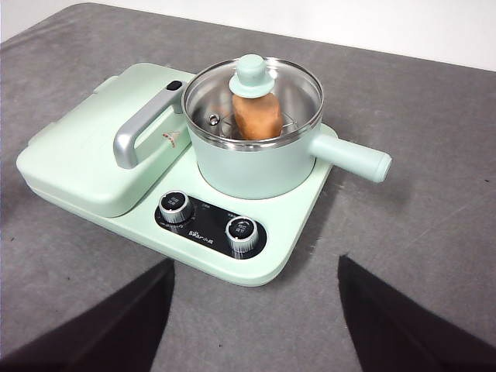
- Give the straight-line distance between the small steamer @ (255, 167) and the tool tip. In cm, please. Digits only.
= 24.5
- Give the straight-line distance between the griddle cover @ (85, 156) and the tool tip. In cm, please. Digits only.
= 36.5
- Give the straight-line distance between the potato @ (258, 116) and the tool tip. In cm, please. Digits only.
= 27.9
- Give the straight-line distance between the small mint-green knob @ (252, 70) and the tool tip. In cm, please. Digits only.
= 27.3
